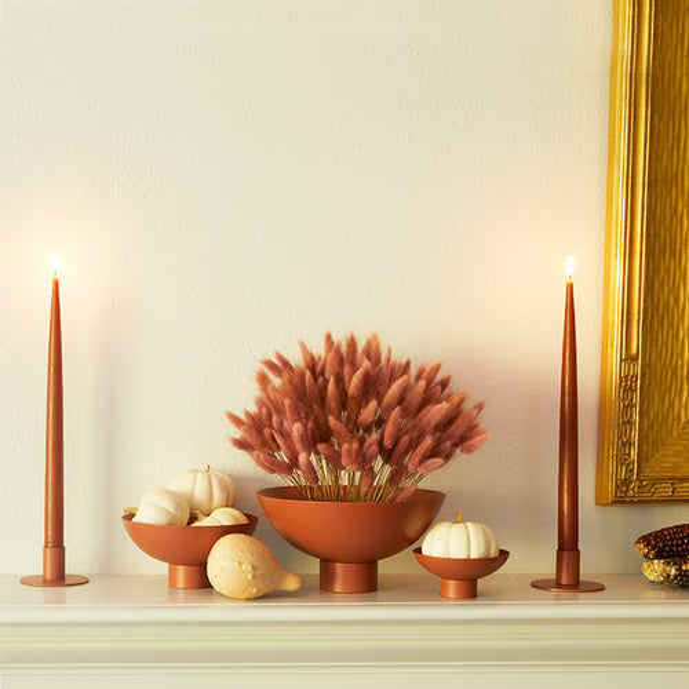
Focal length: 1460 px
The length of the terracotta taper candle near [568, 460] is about 1.4 feet.
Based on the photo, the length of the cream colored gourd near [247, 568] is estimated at 0.4 feet.
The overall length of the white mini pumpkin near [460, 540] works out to 0.3 feet.
